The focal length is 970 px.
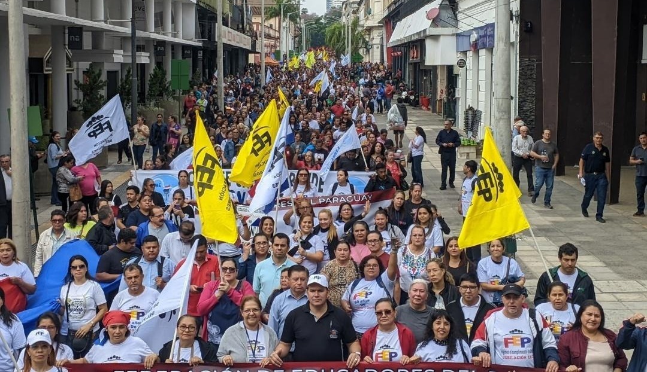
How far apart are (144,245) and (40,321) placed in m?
2.06

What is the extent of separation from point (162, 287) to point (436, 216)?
11.4 ft

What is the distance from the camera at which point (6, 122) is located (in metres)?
23.8

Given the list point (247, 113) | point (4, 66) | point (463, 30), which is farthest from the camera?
point (463, 30)

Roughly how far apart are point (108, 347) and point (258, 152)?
6.61 m

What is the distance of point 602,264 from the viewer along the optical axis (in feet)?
46.6

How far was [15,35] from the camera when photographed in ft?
38.0

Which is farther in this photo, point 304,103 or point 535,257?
point 304,103

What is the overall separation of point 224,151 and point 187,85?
38.6 ft

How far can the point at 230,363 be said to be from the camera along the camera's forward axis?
702 cm

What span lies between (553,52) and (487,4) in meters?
6.96

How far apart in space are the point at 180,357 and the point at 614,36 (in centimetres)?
1473

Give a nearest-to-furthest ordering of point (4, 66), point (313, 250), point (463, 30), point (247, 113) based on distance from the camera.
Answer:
point (313, 250) → point (4, 66) → point (247, 113) → point (463, 30)

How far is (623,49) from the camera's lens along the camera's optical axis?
19.5 metres

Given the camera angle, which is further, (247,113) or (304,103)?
(304,103)

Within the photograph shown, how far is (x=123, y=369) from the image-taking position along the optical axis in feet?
23.2

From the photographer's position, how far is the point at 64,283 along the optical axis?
29.5 feet

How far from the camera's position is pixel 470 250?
12328 millimetres

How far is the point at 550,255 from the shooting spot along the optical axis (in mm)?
14766

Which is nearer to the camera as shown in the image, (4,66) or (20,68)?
(20,68)

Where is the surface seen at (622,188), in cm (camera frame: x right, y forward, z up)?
(659, 2136, -5)

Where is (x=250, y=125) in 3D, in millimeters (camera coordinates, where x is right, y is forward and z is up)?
(-2145, 28562, 1774)

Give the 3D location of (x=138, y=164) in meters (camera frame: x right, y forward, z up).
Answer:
(-4.80, 25.11, 0.55)
